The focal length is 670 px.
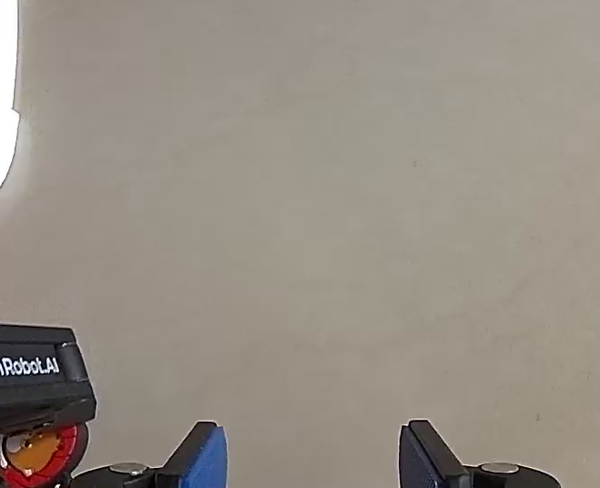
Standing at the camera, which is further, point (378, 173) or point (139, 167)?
point (139, 167)

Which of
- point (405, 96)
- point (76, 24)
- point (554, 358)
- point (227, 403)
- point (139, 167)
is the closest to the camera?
point (554, 358)

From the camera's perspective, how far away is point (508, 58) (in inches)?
9.44

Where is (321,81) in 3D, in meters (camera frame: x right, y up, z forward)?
(0.008, 0.063, 0.259)

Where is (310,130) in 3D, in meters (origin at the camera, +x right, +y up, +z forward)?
(0.004, 0.042, 0.252)

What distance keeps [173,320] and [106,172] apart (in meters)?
0.076

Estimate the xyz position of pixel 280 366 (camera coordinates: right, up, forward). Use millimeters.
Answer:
(-6, -40, 219)

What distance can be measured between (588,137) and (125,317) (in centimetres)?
17.7

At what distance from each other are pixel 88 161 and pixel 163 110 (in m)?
0.039

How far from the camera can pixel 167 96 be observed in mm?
280

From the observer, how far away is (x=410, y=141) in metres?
0.238

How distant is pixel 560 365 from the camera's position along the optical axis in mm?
193

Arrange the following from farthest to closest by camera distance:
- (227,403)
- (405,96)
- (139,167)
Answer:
(139,167) → (405,96) → (227,403)

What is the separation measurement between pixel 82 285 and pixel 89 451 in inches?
2.55

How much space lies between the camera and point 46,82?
0.309m

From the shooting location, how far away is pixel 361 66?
25.7cm

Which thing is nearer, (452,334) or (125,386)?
(452,334)

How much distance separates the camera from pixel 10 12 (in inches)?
13.23

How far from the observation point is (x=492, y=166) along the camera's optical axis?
0.738 feet

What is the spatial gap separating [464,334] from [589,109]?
0.093m

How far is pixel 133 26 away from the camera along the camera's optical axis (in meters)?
0.305

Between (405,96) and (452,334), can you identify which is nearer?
(452,334)

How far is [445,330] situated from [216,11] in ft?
0.581
